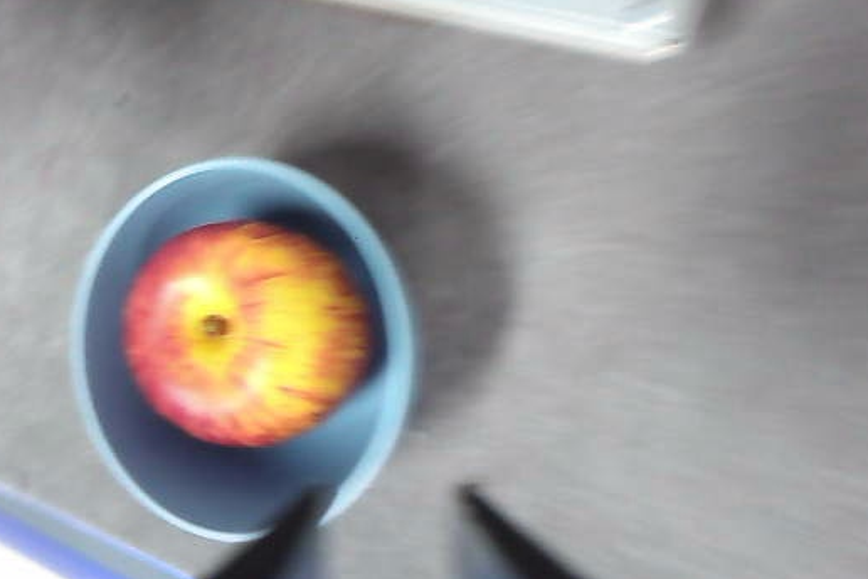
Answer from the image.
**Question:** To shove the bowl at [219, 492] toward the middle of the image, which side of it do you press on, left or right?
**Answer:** left

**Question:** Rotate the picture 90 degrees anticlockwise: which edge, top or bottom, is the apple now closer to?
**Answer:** bottom

